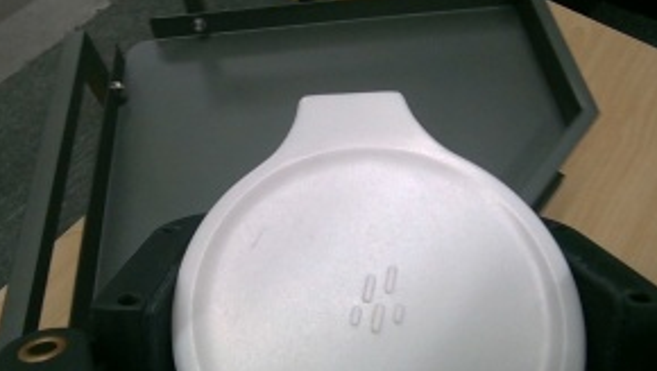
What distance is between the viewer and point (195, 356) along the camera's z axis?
73mm

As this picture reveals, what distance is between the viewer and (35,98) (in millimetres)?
1537

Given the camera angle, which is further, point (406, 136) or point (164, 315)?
point (406, 136)

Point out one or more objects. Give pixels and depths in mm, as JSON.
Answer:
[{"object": "white lid", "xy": [377, 308], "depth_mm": 76}]

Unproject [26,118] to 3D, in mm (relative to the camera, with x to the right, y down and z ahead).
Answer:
(-934, -206, 1491)

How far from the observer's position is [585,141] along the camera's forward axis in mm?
562

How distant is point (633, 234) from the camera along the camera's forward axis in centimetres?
50.1

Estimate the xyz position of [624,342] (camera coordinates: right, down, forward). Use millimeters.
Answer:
(43, 23, 72)

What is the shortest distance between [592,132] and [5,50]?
5.869 ft

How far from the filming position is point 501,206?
85 millimetres

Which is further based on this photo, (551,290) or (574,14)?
(574,14)

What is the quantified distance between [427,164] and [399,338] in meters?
0.032

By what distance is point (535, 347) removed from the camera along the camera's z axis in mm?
73

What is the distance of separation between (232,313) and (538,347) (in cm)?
4.7

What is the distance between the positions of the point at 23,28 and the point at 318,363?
2012 millimetres

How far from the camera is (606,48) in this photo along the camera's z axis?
2.102ft

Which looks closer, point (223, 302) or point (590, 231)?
point (223, 302)

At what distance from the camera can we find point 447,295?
3.05 inches
